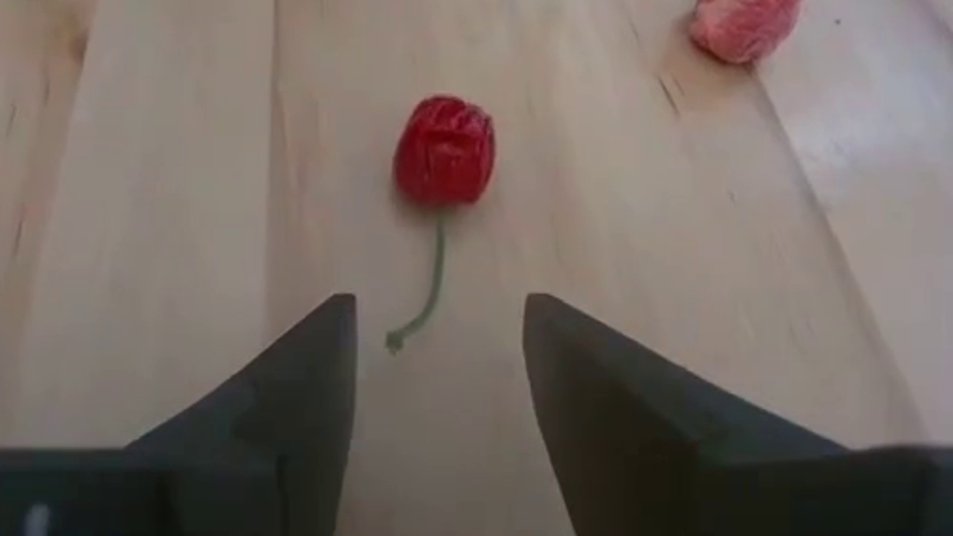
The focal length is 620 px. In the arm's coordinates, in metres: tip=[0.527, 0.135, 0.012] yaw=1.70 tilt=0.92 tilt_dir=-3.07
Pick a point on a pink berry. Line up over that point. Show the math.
Pink berry: pixel (747, 4)
Where the gripper would land: (435, 347)
Gap right in the picture ≈ 0.087 m
Gap up in the picture ≈ 0.093 m
Picture right, in the arm's axes = (cos(yaw), sin(yaw)) = (cos(1.70), sin(1.70)) = (-0.129, 0.992)
Picture up, in the arm's axes = (-sin(yaw), cos(yaw)) = (-0.992, -0.129)
Move = gap right × picture right + gap up × picture up = 0.087 × (-0.129, 0.992) + 0.093 × (-0.992, -0.129) = (-0.103, 0.074) m
Target = tip + move = (0.527, 0.135) + (-0.103, 0.074) = (0.424, 0.209) m
Distance to move = √((-0.103)² + 0.074²) = 0.127 m
Lined up already (within 0.02 m)? 0.127 ≥ 0.02, so no
